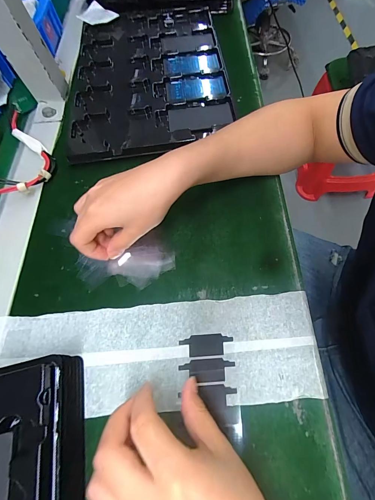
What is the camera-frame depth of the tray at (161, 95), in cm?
42.7
